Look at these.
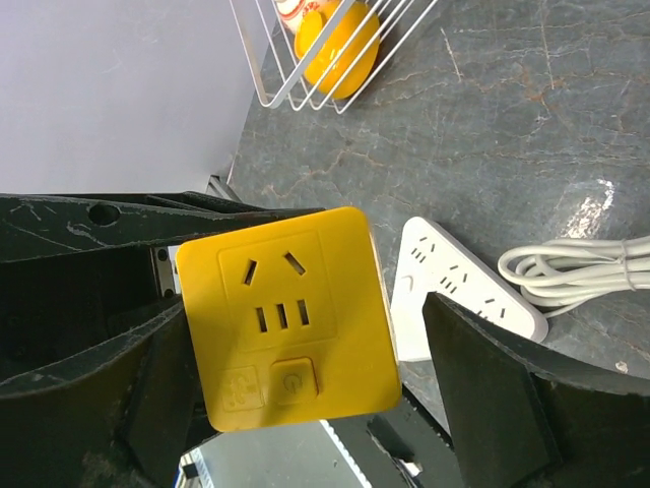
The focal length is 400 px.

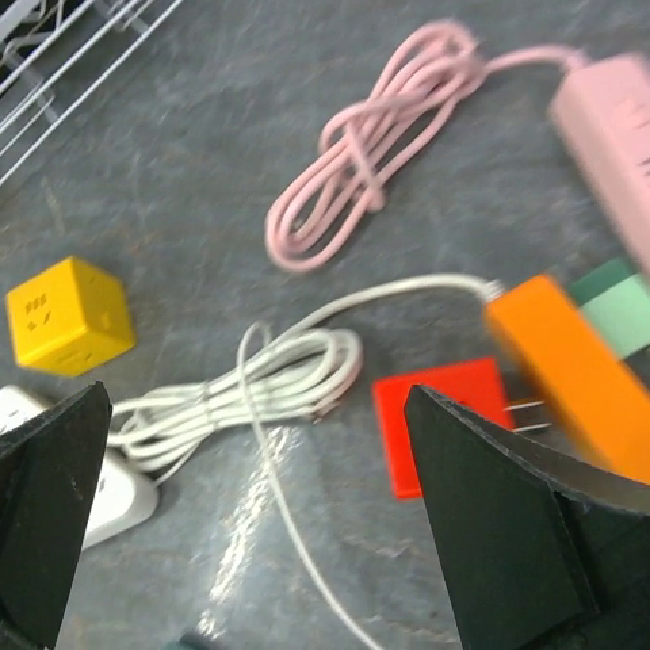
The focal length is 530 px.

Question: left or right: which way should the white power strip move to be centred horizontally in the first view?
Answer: left

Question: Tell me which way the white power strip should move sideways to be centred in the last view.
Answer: right

